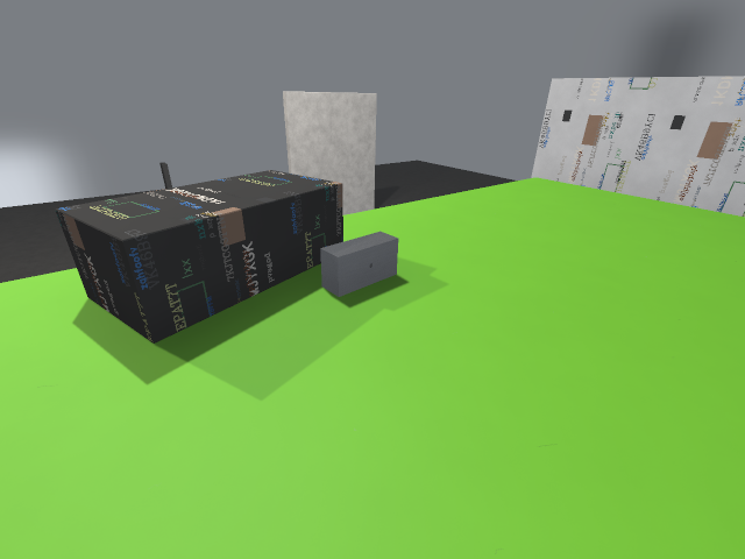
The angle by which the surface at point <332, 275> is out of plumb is 0°.
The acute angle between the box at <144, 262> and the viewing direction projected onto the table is 35°.
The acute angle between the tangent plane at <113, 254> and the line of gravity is 0°.
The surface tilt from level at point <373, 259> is 88°.
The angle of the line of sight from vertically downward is 63°.
